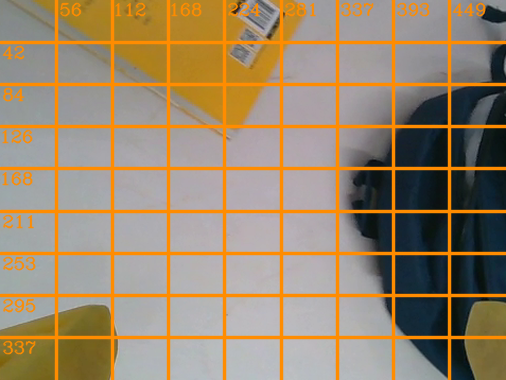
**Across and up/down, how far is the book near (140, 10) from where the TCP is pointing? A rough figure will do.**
You'd go 108 millimetres to the left and 46 millimetres up.

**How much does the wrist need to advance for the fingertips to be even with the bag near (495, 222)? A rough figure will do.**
Roughly 216 millimetres ahead of the tips.

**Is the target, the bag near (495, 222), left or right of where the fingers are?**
From what I can see, right.

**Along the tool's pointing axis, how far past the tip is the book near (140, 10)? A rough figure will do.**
Close to 252 millimetres.

